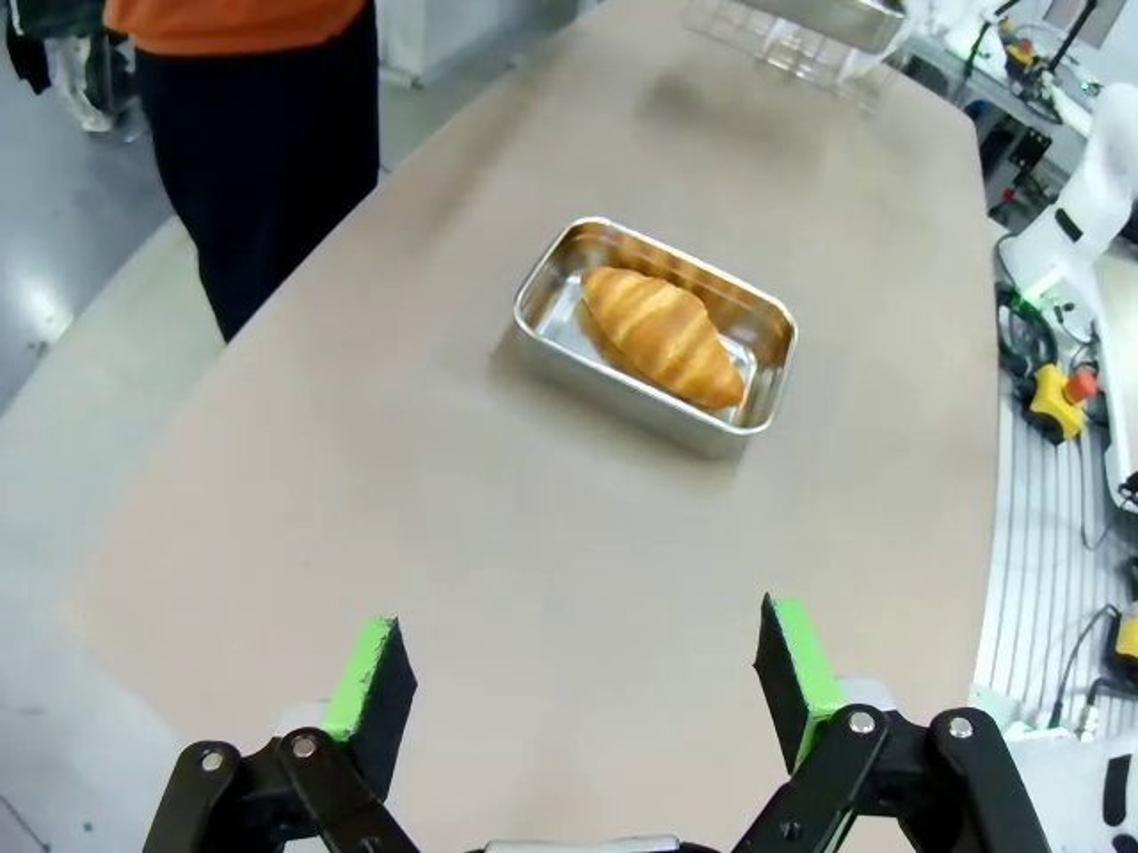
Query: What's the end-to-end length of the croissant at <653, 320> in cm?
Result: From one end to the other, the croissant at <653, 320> is roughly 14.1 centimetres.
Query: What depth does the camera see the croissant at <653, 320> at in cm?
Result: The distance from the camera to the croissant at <653, 320> is 43.3 centimetres.
